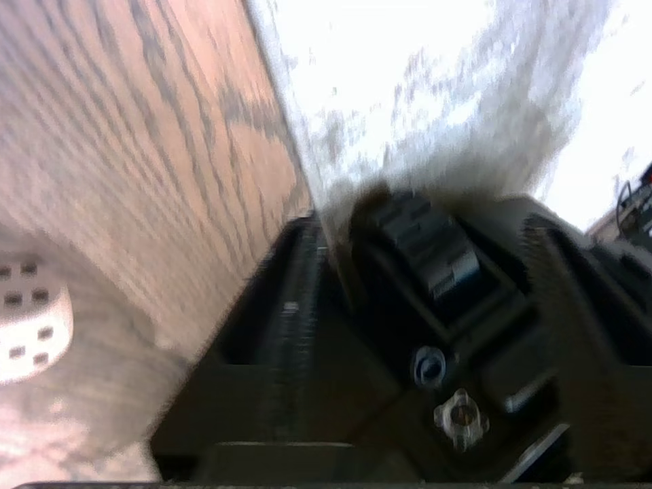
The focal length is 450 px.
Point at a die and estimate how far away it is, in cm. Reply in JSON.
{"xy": [8, 319], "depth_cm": 22.9}
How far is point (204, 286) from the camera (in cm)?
38.5
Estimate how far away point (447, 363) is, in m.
0.324
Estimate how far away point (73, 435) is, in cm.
40.0
